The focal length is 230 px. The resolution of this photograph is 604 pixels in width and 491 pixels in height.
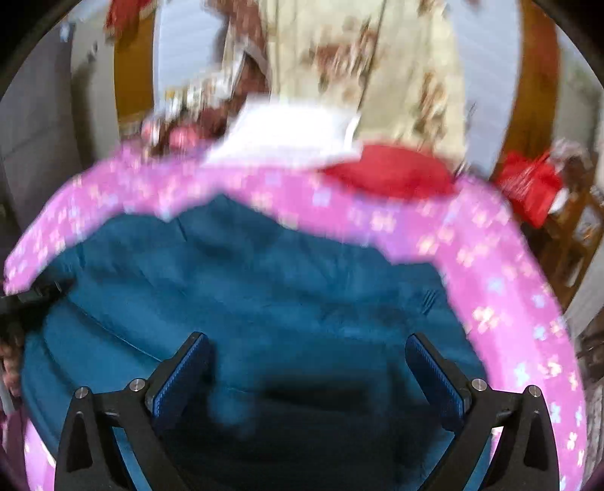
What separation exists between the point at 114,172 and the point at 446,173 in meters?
1.008

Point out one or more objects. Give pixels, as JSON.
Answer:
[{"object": "jacket", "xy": [283, 283]}]

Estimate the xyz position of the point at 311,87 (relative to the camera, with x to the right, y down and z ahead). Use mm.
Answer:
(27, -657, 663)

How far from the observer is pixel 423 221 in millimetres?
425

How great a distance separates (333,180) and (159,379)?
51.7 centimetres

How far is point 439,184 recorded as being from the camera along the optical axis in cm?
53.7

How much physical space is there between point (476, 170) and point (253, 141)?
1056 millimetres

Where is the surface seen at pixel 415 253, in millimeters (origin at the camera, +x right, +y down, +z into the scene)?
(184, -21, 350)

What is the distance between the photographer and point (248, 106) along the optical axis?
655 millimetres

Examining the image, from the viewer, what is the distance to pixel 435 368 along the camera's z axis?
7.7cm

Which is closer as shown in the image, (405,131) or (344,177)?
(344,177)

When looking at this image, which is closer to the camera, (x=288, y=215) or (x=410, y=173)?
(x=288, y=215)

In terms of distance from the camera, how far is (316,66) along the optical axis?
60.2cm

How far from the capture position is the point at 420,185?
0.517m

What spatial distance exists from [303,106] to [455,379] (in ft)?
2.618

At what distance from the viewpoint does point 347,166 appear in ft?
1.665

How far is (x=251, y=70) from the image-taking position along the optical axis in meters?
0.616

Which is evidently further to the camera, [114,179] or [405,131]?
[405,131]
